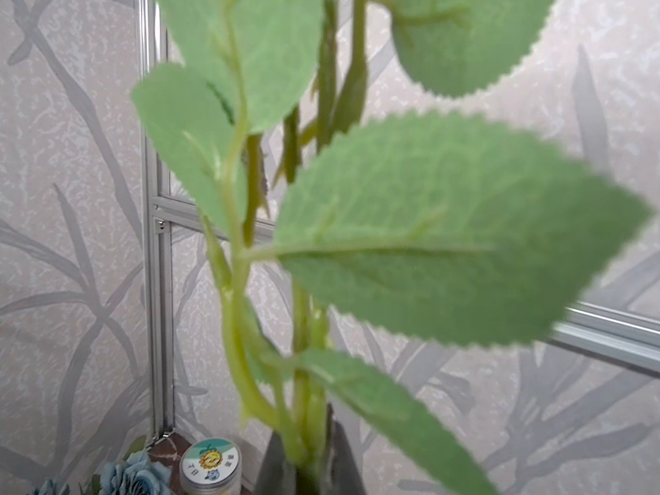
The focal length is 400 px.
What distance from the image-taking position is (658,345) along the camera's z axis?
321 millimetres

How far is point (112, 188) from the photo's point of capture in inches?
23.60

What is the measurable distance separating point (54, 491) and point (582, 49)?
27.52 inches

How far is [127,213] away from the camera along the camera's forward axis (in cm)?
62.9

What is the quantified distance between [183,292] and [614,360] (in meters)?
0.592

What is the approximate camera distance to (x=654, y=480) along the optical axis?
373 mm

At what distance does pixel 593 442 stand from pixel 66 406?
693mm

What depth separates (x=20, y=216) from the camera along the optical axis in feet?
1.669

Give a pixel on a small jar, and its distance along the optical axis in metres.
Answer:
(211, 487), 0.534 metres

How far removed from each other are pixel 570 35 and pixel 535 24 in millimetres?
327

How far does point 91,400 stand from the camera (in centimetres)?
64.8

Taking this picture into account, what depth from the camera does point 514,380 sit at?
1.372 feet

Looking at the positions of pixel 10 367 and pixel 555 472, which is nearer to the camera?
pixel 555 472

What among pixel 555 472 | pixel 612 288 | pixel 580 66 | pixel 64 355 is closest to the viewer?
pixel 580 66

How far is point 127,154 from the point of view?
23.98 inches

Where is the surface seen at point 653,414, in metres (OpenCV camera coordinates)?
(0.269, 0.128, 0.362)

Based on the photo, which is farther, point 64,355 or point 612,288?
point 64,355

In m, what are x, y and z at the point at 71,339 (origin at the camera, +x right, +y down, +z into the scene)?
(-0.401, 0.131, 0.600)
